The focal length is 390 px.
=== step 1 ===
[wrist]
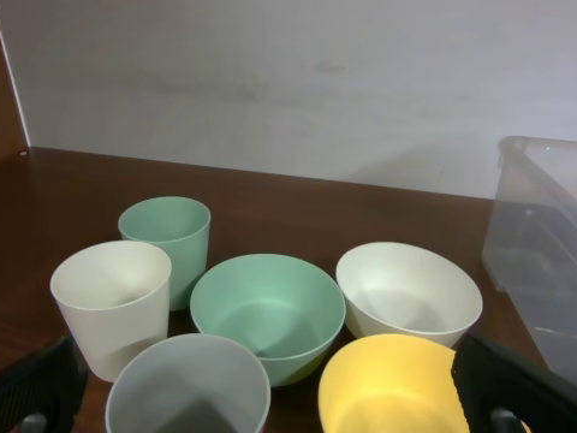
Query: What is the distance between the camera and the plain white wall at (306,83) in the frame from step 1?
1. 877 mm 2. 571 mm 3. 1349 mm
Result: 2
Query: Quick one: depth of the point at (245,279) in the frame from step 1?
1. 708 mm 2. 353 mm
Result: 2
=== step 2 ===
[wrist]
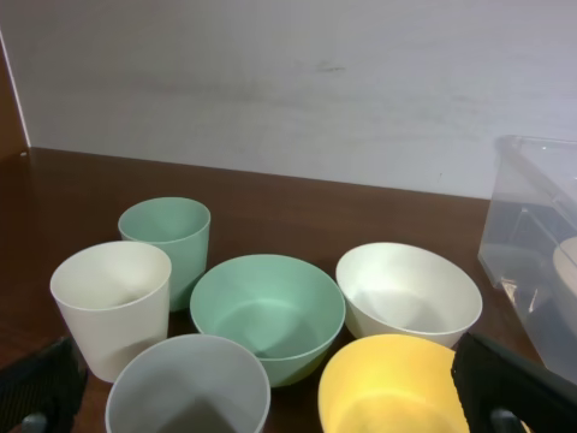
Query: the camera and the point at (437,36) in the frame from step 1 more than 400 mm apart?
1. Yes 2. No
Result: 1
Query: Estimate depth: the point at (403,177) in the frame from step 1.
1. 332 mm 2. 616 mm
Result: 2
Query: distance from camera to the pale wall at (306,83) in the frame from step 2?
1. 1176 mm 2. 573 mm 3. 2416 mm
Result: 2
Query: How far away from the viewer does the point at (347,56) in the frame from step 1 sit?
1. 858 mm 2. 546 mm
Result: 2
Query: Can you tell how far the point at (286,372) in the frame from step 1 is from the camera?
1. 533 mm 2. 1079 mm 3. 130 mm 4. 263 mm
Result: 4
